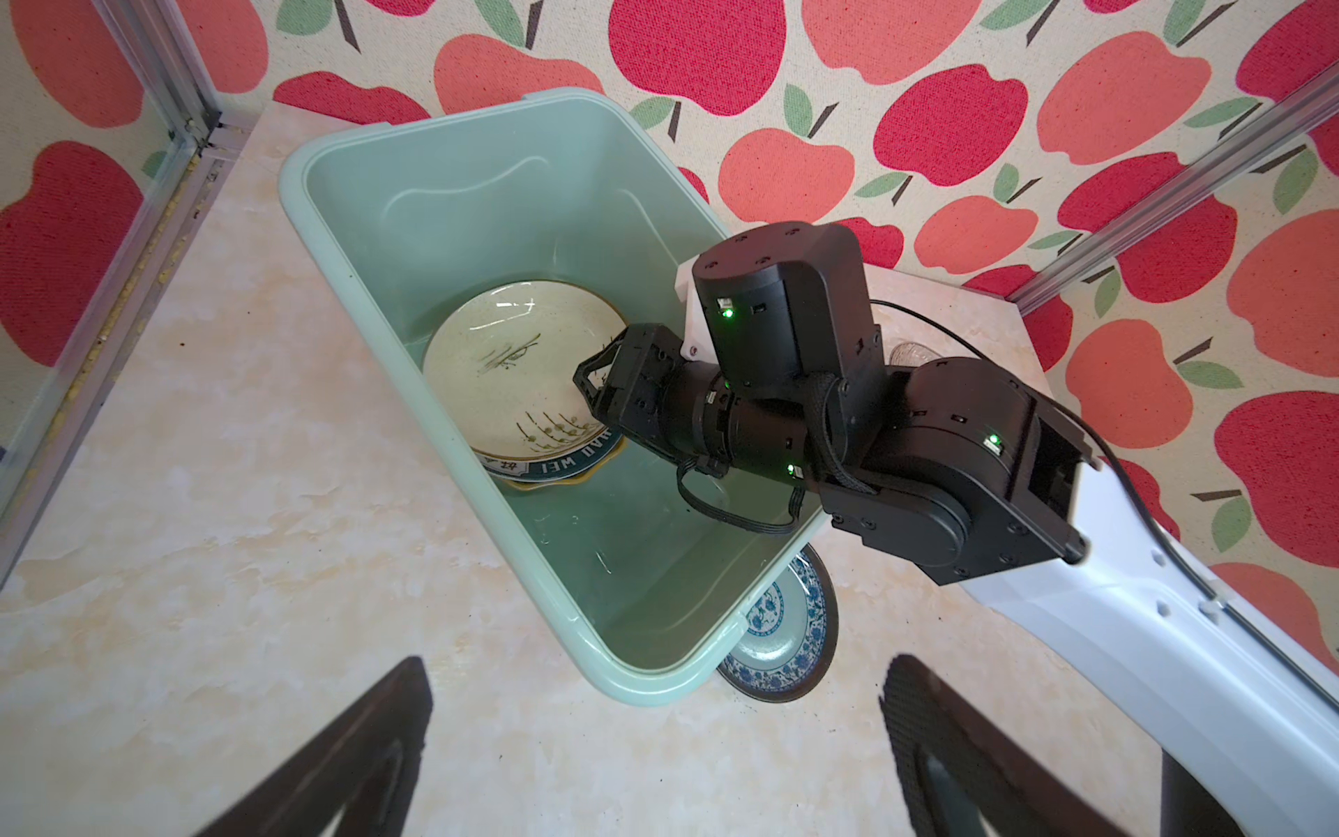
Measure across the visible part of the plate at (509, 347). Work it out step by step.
Actual size ≈ 17.8 cm
Edges: (517, 481), (527, 281)
Size in pixels = √((527 − 517)² + (481 − 281)²) = 200 px
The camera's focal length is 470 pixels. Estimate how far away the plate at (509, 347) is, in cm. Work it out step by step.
Depth = focal length × actual size ÷ size in pixels = 470 × 17.8 ÷ 200 = 41.8 cm
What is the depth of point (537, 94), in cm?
36.1
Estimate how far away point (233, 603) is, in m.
0.330
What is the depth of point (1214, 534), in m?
0.602
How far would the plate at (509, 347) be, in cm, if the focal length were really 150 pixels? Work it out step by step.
Depth = focal length × actual size ÷ size in pixels = 150 × 17.8 ÷ 200 = 13.3 cm
